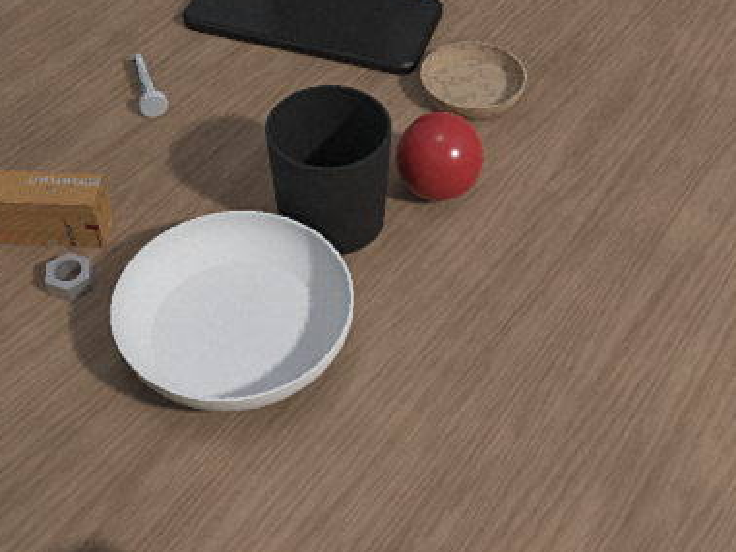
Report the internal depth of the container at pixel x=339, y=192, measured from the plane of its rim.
5.6 cm
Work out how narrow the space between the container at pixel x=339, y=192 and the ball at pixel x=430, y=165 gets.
0.7 cm
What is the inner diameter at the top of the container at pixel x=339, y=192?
5.3 cm
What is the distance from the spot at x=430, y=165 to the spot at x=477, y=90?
9.9 cm
